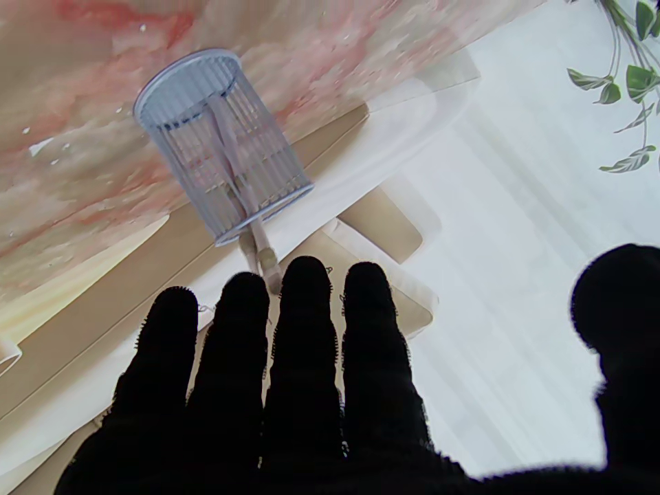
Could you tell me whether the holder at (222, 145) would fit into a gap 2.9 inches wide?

No

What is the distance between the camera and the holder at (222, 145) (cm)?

26 centimeters

